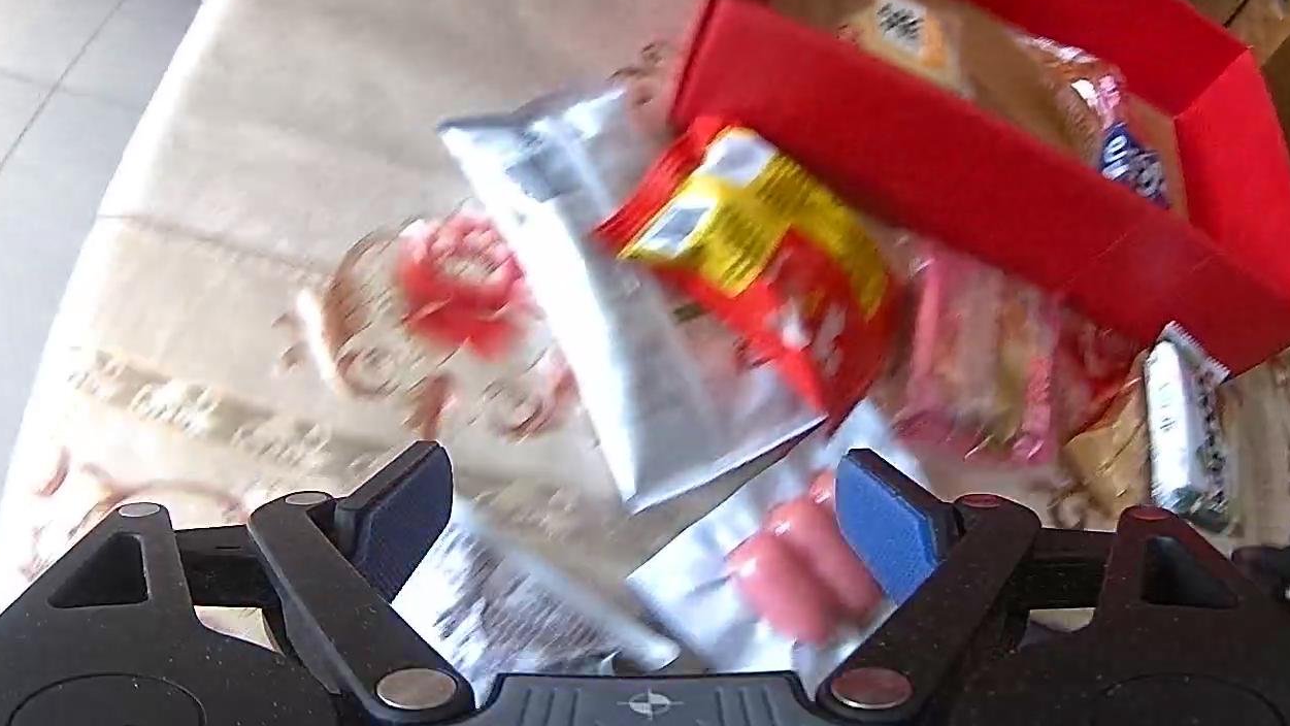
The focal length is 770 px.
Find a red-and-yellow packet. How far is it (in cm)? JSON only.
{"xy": [755, 259], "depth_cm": 21.6}
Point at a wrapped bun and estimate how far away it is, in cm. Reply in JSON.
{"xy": [904, 37], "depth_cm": 27.3}
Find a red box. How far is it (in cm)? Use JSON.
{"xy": [961, 145], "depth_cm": 23.6}
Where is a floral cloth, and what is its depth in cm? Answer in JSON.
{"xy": [404, 22], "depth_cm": 27.9}
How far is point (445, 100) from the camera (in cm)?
26.5
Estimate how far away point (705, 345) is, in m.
0.227
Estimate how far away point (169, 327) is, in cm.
20.2
